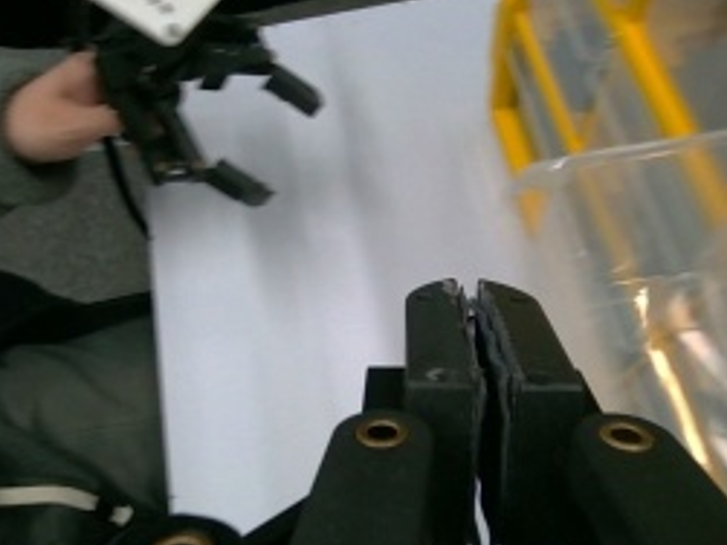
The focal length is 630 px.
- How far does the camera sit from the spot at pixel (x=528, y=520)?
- 7.8 centimetres.
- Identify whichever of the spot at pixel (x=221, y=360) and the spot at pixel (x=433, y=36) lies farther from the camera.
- The spot at pixel (x=433, y=36).
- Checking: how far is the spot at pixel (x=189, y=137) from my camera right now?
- 38.8 centimetres.
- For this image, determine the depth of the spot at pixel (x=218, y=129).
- 55.6 centimetres.
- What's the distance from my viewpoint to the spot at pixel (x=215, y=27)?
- 40.6 centimetres.
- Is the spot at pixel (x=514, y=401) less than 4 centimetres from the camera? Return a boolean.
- False
